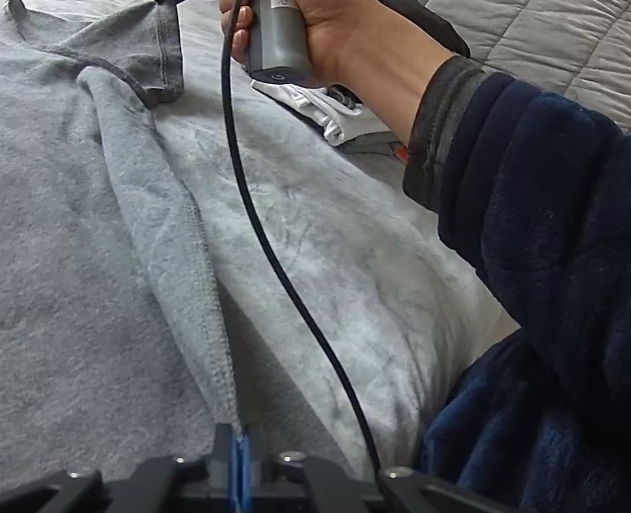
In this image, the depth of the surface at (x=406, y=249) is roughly 0.411 metres.
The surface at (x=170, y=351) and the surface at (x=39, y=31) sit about 0.367 metres from each other.
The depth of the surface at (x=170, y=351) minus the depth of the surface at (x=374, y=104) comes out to -0.082 metres.
